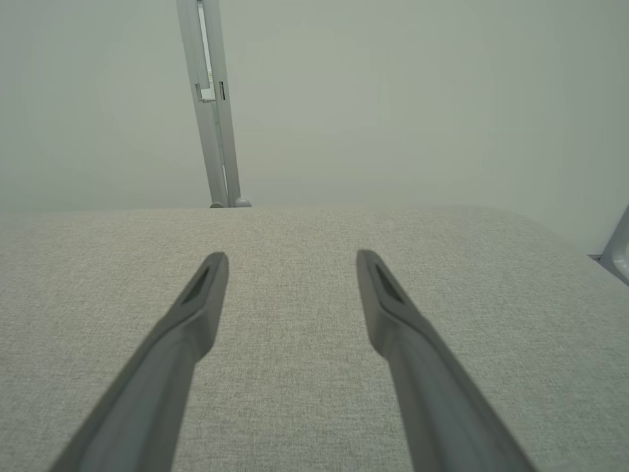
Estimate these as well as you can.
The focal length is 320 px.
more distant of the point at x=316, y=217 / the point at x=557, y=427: The point at x=316, y=217.
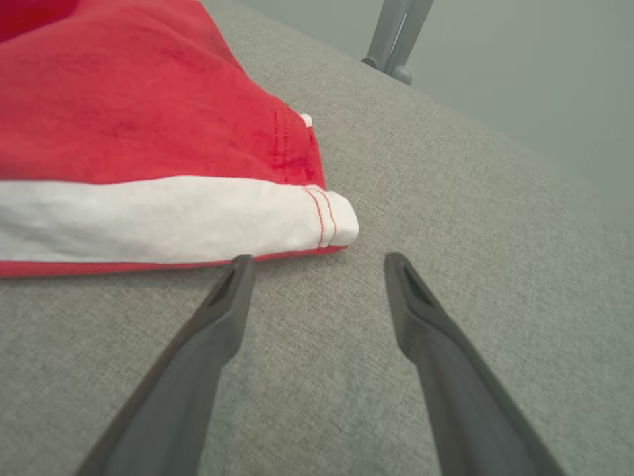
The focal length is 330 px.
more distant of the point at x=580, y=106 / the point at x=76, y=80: The point at x=580, y=106.
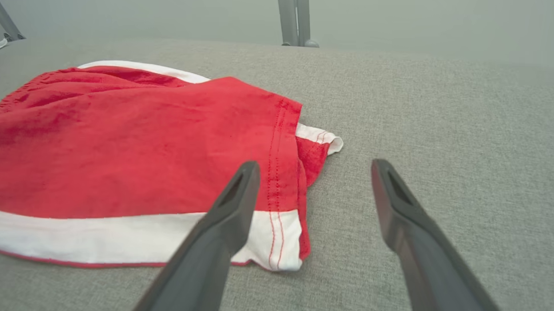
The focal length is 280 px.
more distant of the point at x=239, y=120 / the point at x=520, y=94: The point at x=520, y=94.
